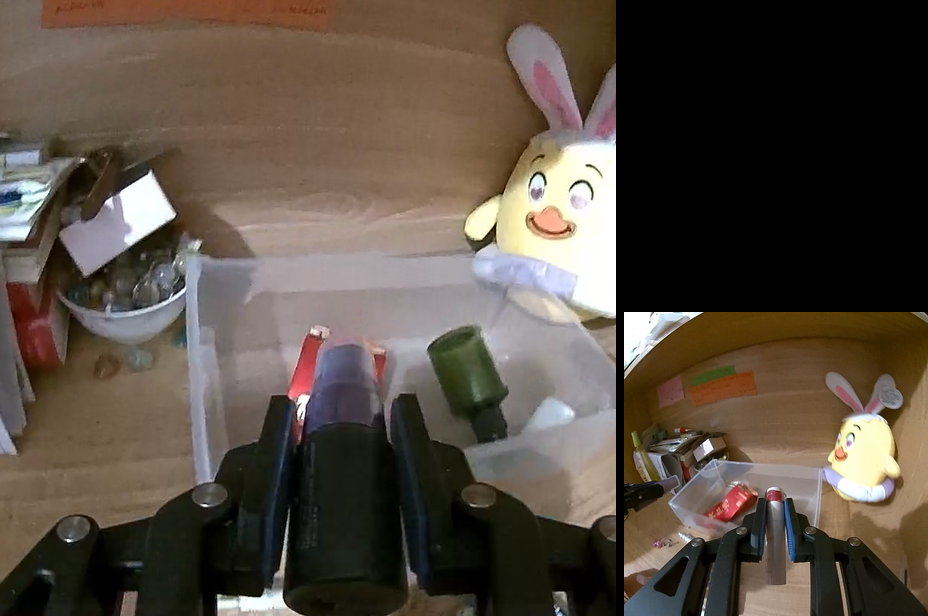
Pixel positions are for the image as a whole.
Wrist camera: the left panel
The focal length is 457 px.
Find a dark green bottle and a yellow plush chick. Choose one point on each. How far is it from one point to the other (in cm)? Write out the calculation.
Dark green bottle: at (463, 370), depth: about 27.5 cm
Yellow plush chick: at (574, 230), depth: about 34.5 cm
Gap across the image: about 15.5 cm
Depth gap = 34.5 - 27.5 = 7.0 cm
Total distance = sqrt(gap across the image^2 + depth gap^2) = sqrt(15.5^2 + 7.0^2) = 17.0 cm
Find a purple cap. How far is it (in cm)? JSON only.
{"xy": [342, 389], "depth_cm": 11.7}
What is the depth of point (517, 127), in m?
0.415
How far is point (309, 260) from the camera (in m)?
0.290
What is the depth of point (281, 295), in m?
0.299
